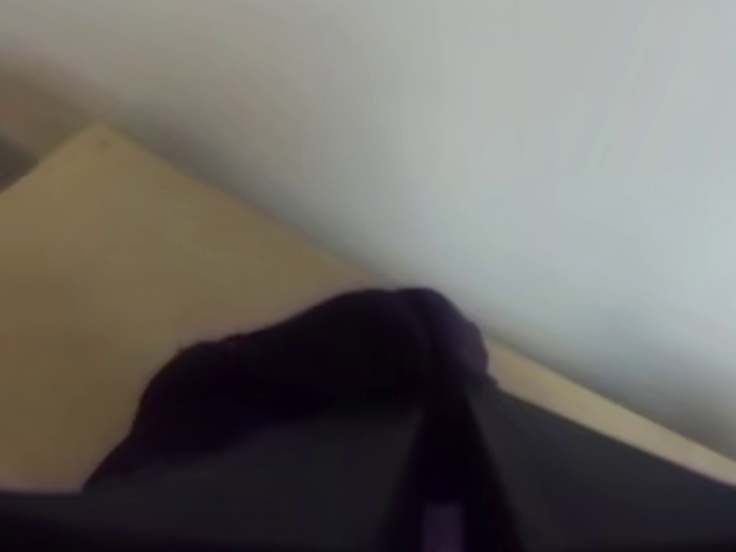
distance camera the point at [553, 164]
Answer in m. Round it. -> 0.63 metres.
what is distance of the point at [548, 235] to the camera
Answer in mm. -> 669 millimetres.
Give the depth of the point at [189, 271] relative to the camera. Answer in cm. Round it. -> 49 centimetres.
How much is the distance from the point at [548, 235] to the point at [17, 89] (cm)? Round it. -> 61 centimetres.
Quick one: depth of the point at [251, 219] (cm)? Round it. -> 57 centimetres.
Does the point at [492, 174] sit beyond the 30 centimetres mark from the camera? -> Yes.
